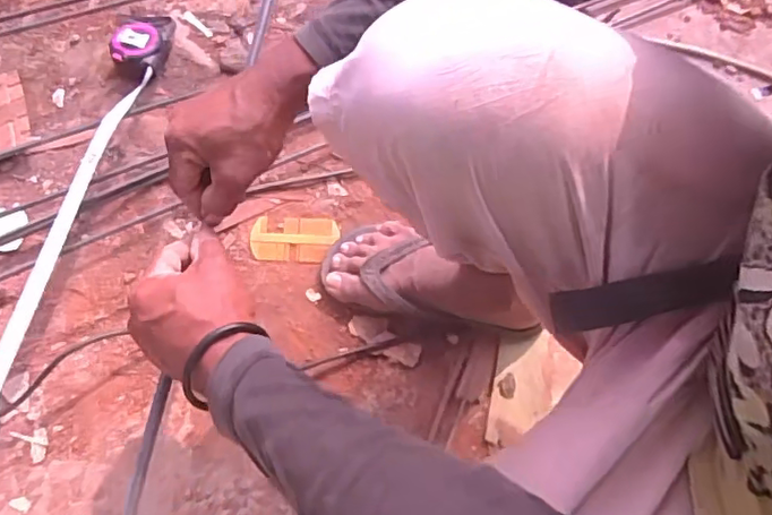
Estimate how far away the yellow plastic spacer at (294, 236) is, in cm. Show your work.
Edges: (249, 235), (339, 238)
Physical size ≈ 10.8 cm
Size in the image = √((339 − 249)² + (238 − 235)²) = 90 px
Focal length ≈ 650 px
Depth = focal length × physical size ÷ size in the image = 650 × 10.8 ÷ 90 = 78.0 cm
